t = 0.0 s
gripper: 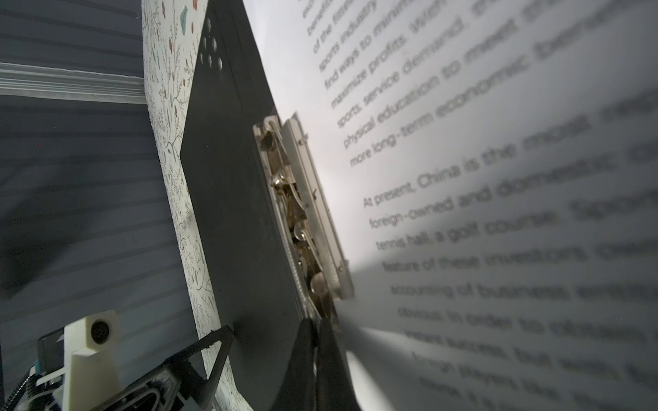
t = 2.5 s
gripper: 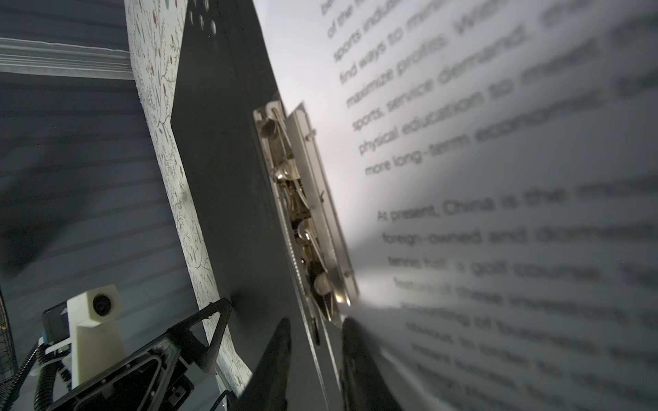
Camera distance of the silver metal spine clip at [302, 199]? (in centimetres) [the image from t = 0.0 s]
9.4
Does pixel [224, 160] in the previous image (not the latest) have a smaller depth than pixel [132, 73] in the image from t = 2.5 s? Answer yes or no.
Yes.
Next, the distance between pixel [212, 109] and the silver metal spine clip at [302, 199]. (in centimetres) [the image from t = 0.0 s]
13.6
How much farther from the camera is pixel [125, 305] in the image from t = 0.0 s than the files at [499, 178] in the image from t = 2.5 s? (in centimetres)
48.4
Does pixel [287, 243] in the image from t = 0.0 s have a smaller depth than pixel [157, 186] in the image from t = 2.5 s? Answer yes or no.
Yes.
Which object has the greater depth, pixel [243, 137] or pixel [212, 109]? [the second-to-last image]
pixel [212, 109]
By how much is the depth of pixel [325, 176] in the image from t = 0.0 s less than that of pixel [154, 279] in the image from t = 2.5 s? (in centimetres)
49.5
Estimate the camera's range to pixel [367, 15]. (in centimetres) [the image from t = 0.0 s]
6.4
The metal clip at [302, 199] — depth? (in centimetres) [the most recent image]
9.4
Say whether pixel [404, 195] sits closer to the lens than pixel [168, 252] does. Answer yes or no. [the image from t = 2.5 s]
Yes.
